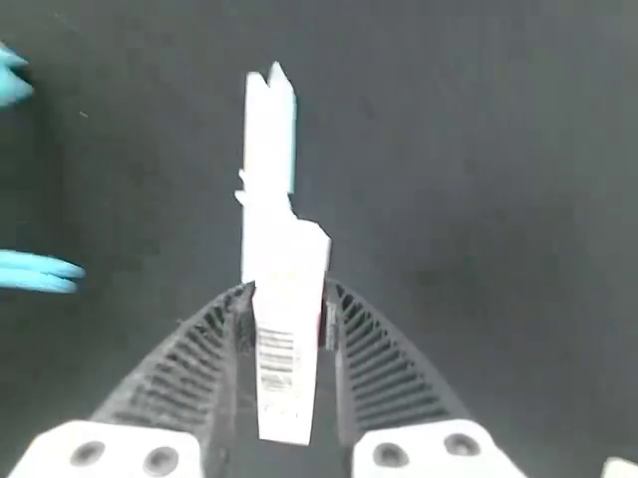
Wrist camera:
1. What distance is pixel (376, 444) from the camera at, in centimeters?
7.5 centimeters.
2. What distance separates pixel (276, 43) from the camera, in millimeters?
306 millimeters.
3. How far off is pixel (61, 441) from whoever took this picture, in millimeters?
74 millimeters.
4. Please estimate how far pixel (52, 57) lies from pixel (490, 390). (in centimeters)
35.0 centimeters.
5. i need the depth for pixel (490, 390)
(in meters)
0.295 meters.
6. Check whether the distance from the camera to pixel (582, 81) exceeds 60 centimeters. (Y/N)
N.
